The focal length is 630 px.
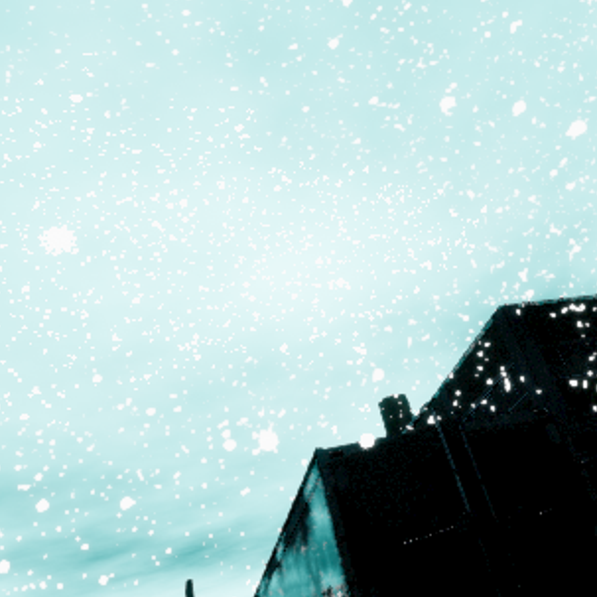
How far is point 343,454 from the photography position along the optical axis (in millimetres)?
6223

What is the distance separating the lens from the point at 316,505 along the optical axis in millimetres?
6484

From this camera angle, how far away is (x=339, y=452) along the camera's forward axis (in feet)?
20.4

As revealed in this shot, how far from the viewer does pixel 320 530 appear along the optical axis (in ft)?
21.1

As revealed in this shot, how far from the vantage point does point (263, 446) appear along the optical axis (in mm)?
3630

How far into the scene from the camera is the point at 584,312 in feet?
102

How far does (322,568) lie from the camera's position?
651 cm
